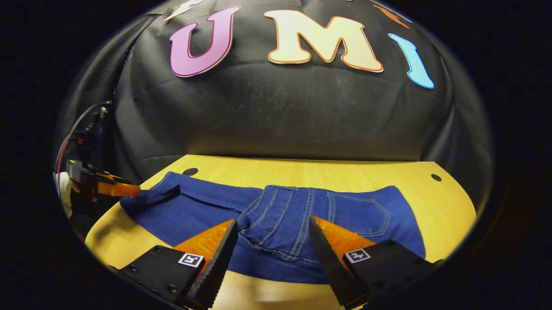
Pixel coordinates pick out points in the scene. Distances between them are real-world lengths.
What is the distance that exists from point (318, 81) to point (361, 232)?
16.01 inches

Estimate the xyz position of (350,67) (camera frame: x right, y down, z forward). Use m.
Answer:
(0.209, -0.280, 0.305)

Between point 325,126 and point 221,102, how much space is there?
31.6 cm

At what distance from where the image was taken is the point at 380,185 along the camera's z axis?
0.35 meters

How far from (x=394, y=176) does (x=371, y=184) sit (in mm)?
124

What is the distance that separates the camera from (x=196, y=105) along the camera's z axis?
1.331 ft

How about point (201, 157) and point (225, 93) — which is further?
point (201, 157)

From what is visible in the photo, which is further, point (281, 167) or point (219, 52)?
point (281, 167)

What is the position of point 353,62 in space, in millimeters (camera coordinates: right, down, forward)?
(221, -299, 297)

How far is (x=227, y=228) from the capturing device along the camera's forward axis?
11.3cm

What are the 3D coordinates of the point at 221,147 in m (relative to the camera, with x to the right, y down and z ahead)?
(-0.191, -0.030, 0.496)

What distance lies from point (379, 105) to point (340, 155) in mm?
230

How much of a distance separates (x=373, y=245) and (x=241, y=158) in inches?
19.90

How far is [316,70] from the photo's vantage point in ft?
1.07

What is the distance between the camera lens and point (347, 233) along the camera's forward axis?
97 mm

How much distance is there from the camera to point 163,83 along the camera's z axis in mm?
353

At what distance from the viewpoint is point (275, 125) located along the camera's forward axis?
1.385 feet

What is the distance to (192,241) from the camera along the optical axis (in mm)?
84

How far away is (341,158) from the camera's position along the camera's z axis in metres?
0.46

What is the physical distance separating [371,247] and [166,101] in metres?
0.64
